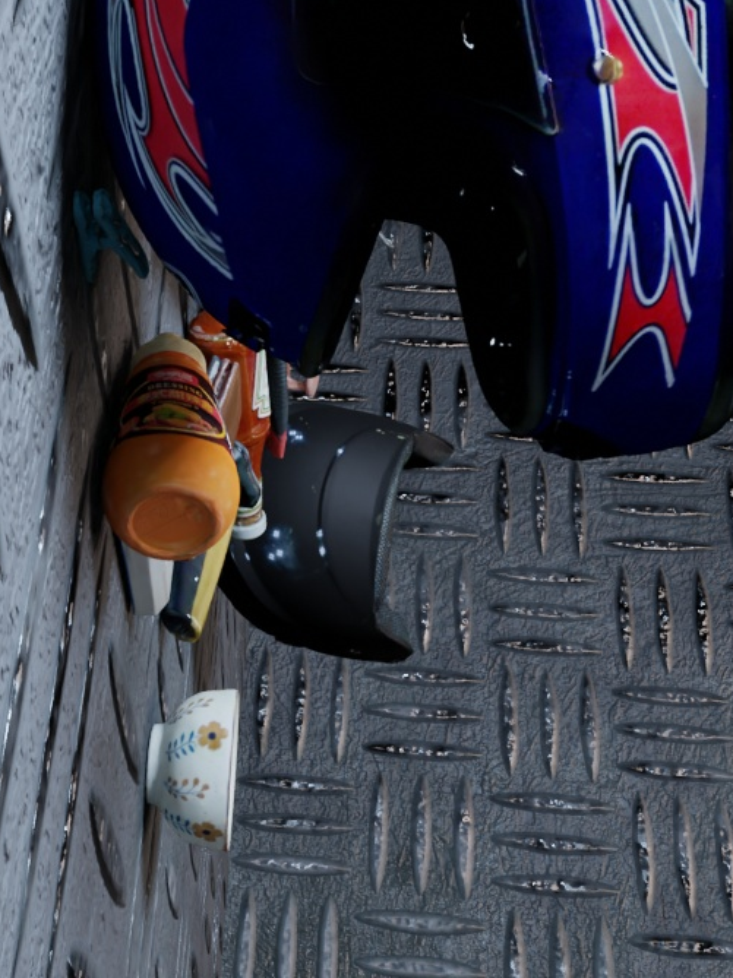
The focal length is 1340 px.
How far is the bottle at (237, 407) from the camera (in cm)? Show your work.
Edges: (207, 312), (256, 539)
True size across the view ≈ 18.7 cm
Size in pixels = √((256 - 207)² + (539 - 312)²) = 232 px
Distance = focal length × true size / size in pixels = 1340 × 18.7 / 232 = 108.0 cm
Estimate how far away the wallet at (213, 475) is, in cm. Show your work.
Edges: (239, 357), (208, 566)
True size across the view ≈ 14.5 cm
Size in pixels = √((239 - 208)² + (566 - 357)²) = 211 px
Distance = focal length × true size / size in pixels = 1340 × 14.5 / 211 = 92.1 cm
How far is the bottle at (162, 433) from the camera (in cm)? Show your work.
Edges: (141, 345), (195, 556)
True size across the view ≈ 11.1 cm
Size in pixels = √((195 - 141)² + (556 - 345)²) = 218 px
Distance = focal length × true size / size in pixels = 1340 × 11.1 / 218 = 68.2 cm
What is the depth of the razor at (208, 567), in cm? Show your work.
Edges: (247, 449), (166, 628)
True size across the view ≈ 14.9 cm
Size in pixels = √((247 - 166)² + (628 - 449)²) = 196 px
Distance = focal length × true size / size in pixels = 1340 × 14.9 / 196 = 101.9 cm
